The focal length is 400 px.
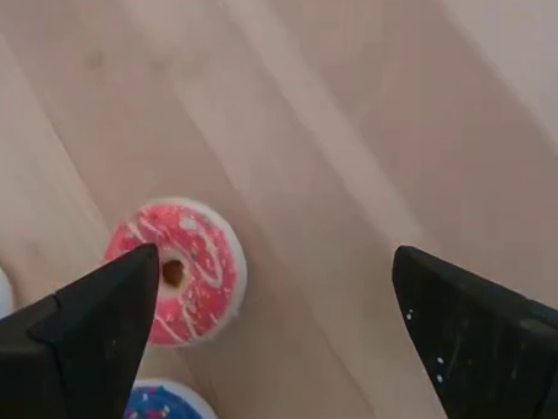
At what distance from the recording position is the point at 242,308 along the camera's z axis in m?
0.14

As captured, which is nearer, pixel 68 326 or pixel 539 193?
pixel 68 326

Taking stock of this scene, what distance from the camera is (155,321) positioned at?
129 millimetres

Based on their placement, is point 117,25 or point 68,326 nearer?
point 68,326

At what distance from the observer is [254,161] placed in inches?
5.59

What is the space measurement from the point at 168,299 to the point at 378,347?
0.07 metres

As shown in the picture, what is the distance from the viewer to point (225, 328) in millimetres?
138

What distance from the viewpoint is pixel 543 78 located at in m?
0.14

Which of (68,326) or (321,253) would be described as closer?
(68,326)

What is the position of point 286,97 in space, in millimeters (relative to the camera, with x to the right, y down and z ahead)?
(2, -40, 143)

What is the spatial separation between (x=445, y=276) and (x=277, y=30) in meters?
0.10

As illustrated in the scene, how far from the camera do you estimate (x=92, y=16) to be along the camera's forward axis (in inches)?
5.96

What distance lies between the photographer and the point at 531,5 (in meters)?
0.14

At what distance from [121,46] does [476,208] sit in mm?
140

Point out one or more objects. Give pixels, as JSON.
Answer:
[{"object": "tiny red ring", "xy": [177, 270]}]

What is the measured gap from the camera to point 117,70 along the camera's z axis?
5.86 inches

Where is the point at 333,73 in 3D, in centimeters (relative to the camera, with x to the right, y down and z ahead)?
(1.9, -4.7, 14.2)

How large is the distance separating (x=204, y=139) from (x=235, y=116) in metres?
0.01
